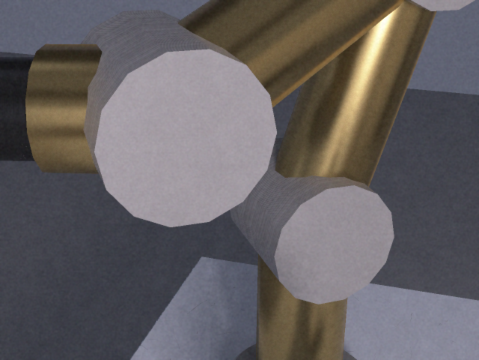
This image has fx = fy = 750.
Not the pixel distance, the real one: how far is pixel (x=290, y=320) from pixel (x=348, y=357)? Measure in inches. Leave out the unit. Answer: 4.9
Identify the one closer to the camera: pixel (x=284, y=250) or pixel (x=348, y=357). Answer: pixel (x=284, y=250)
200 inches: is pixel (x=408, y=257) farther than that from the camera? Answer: nope
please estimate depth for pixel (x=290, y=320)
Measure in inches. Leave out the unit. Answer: 24.0
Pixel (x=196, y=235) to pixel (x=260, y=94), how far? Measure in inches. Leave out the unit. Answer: 102.8
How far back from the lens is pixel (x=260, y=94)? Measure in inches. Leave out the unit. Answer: 15.8
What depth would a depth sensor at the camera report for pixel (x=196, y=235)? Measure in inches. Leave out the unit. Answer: 117.8
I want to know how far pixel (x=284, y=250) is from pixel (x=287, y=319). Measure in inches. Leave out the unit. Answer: 3.4
